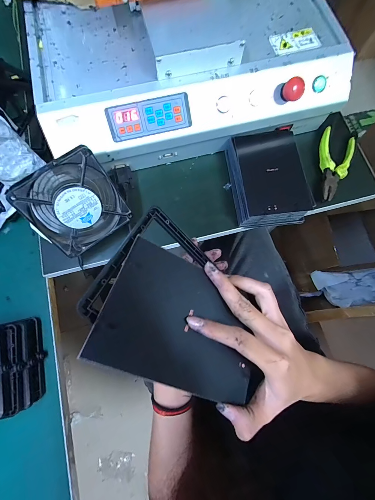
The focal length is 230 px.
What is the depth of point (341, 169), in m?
0.390
